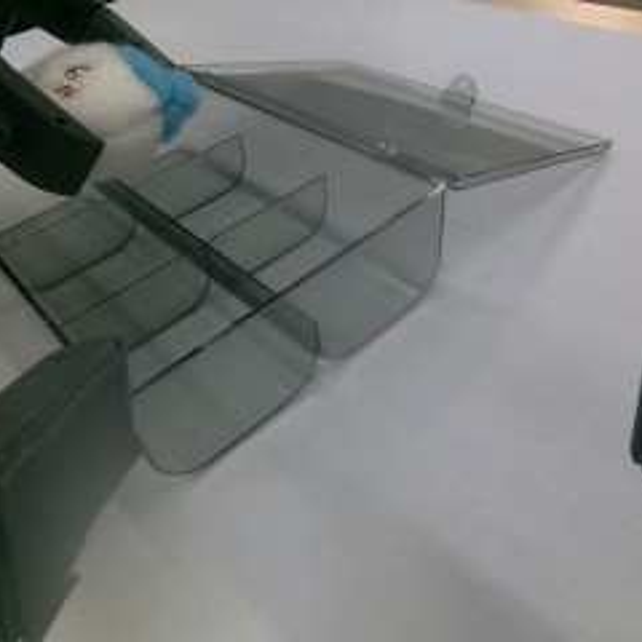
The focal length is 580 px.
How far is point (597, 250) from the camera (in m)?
0.223
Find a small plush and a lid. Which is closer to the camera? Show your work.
Small plush: at (132, 100), depth: about 16.1 cm
Lid: at (464, 140), depth: about 29.1 cm
Compare the depths: 16.1 < 29.1
Closer: small plush
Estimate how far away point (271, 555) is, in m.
0.153
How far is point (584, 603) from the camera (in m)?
0.136
